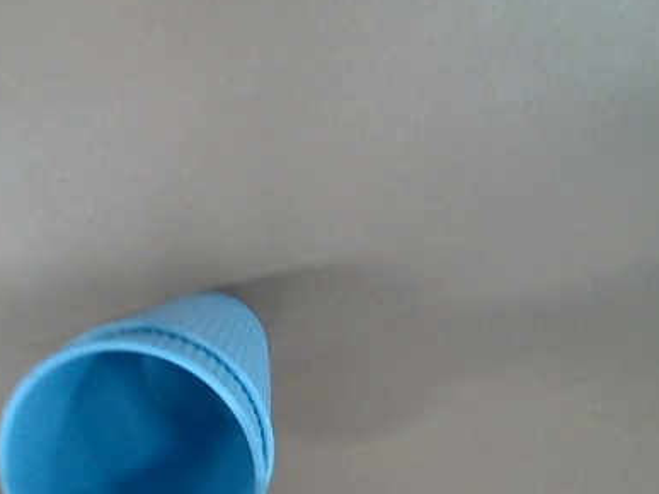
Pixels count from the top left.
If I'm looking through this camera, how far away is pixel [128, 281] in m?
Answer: 0.310 meters.
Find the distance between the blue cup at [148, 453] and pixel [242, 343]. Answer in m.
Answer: Looks like 0.064 meters.
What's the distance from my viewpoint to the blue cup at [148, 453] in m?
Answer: I'd say 0.245 meters.
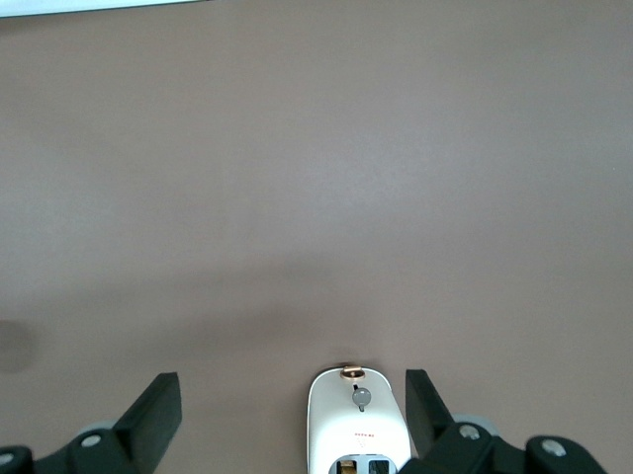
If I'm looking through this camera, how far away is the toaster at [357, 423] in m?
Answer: 0.482 meters.
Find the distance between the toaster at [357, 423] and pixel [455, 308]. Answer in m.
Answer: Looks like 0.262 meters.
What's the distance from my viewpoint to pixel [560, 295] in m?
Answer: I'd say 0.633 meters.
